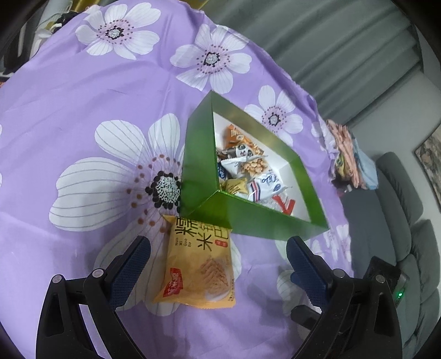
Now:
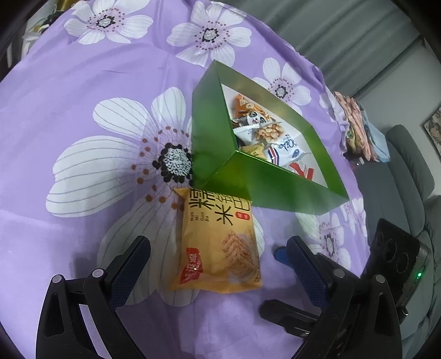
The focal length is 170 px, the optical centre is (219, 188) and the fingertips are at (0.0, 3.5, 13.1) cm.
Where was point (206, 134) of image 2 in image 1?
[195, 164]
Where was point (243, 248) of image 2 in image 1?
[219, 272]
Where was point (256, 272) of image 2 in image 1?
[230, 293]
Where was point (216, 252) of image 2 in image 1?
[195, 273]
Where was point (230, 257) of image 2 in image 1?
[207, 278]
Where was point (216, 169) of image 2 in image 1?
[200, 202]
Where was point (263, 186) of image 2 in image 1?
[242, 218]
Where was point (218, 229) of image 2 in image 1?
[199, 253]
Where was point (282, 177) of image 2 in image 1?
[260, 212]
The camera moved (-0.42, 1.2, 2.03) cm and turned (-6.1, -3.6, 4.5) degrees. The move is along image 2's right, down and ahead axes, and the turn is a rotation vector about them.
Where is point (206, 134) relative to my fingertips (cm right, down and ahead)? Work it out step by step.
Match in image 1: (195, 164)
Lens distortion: too large to triangulate
Estimated depth ≈ 15.9 cm
Right of the camera ≈ -1.2 cm
Down from the camera ≈ -5.2 cm
From the fingertips = (right, down, depth) − fingertips = (-1.2, -5.2, 15.9) − (0.0, 3.5, 13.1) = (-1.2, -8.7, 2.8) cm
Between the fingers? no
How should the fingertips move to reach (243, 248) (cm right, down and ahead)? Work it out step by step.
Match in image 1: (219, 272)
Lens distortion: small
Without the rotation = (219, 272) rotated by (6.1, 3.6, -4.5) degrees = (235, 250)
Disparity in x = 235 − 243 = -8 px, too small to triangulate
Estimated depth ≈ 12.7 cm
Right of the camera ≈ 1.9 cm
Down from the camera ≈ 4.8 cm
From the fingertips = (right, down, depth) − fingertips = (1.9, 4.8, 12.7) − (0.0, 3.5, 13.1) = (1.9, 1.3, -0.4) cm
Between the fingers? maybe
